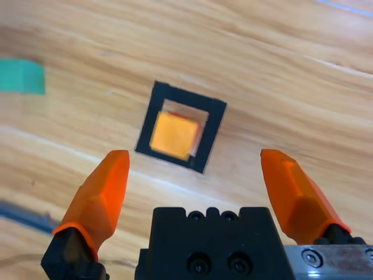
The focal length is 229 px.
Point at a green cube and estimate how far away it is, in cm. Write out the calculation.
Location: (20, 76)
Edge pixels: (22, 59), (22, 92)
Size in the image = 92 − 59 = 33 px
True size ≈ 4.2 cm
Depth = focal length × true size ÷ size in the image = 229 × 4.2 ÷ 33 = 29.1 cm
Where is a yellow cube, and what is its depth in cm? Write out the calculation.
Location: (173, 136)
Edge pixels: (154, 128), (194, 142)
Size in the image = √((194 − 154)² + (142 − 128)²) = 42 px
True size ≈ 4.5 cm
Depth = focal length × true size ÷ size in the image = 229 × 4.5 ÷ 42 = 24.5 cm
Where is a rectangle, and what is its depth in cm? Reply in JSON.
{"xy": [214, 125], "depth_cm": 30.9}
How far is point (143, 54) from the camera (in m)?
0.308
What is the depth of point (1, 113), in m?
0.335
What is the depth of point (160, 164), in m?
0.321
